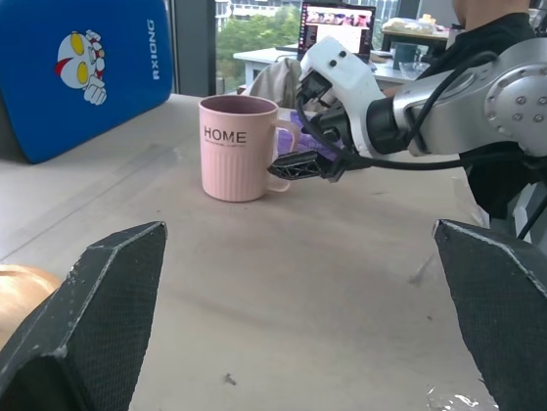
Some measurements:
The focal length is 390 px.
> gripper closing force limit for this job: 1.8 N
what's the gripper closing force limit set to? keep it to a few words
it's 1.8 N
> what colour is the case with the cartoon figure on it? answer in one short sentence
the case is blue.
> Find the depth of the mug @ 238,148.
34.7 centimetres.
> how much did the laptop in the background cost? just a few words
can't tell from the photo
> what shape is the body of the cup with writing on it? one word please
cylindrical
